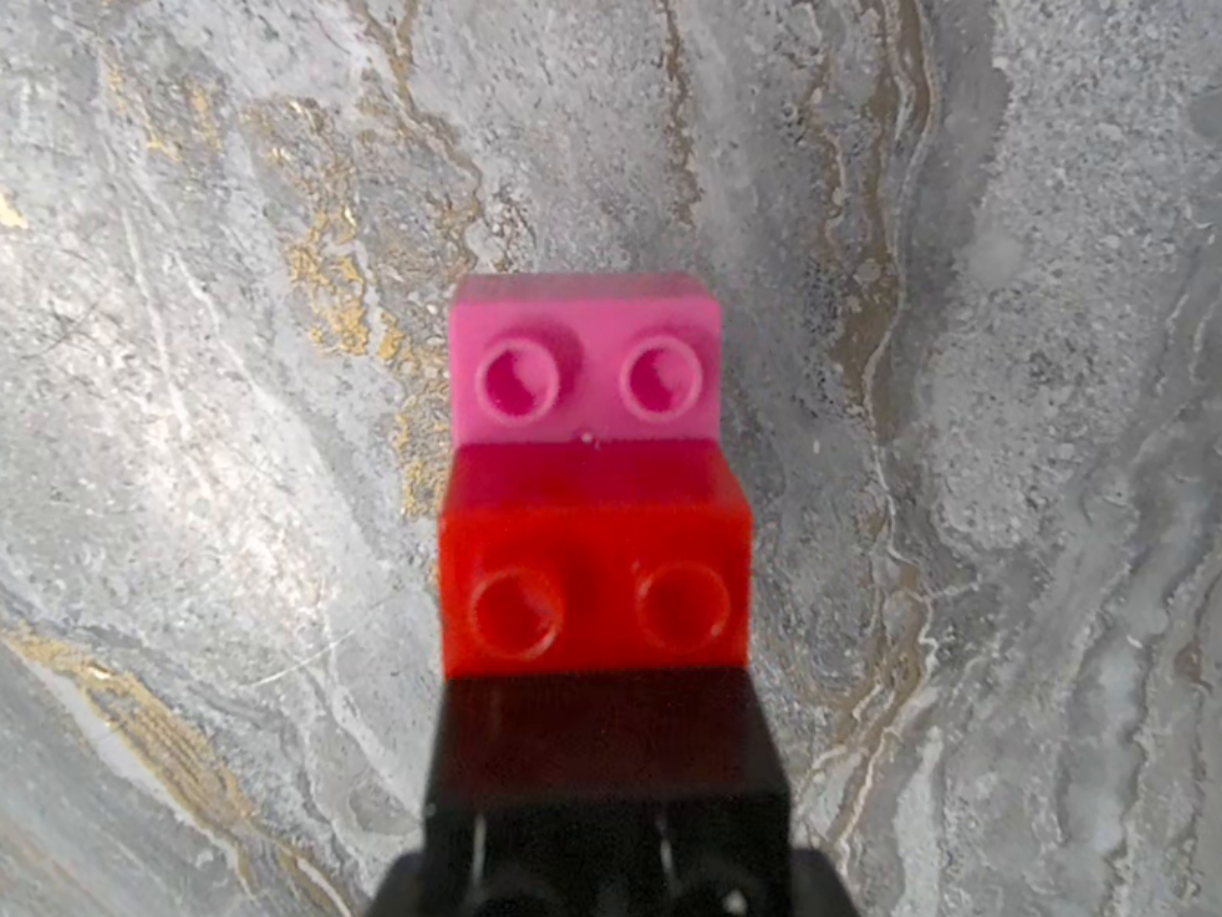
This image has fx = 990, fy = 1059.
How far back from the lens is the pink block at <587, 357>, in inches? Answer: 4.2 in
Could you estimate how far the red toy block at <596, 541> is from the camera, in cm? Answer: 9.6 cm
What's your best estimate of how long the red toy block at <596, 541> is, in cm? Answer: 3.0 cm
